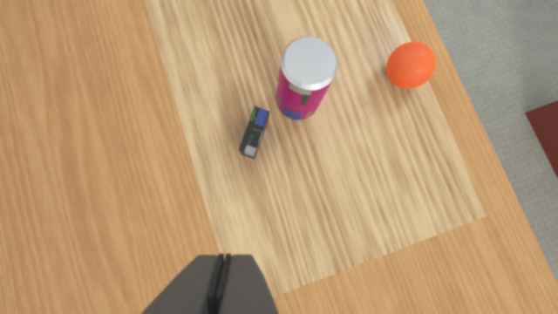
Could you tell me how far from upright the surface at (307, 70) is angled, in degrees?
90
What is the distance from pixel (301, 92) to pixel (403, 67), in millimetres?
171
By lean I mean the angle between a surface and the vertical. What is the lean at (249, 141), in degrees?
90
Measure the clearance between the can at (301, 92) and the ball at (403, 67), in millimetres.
104
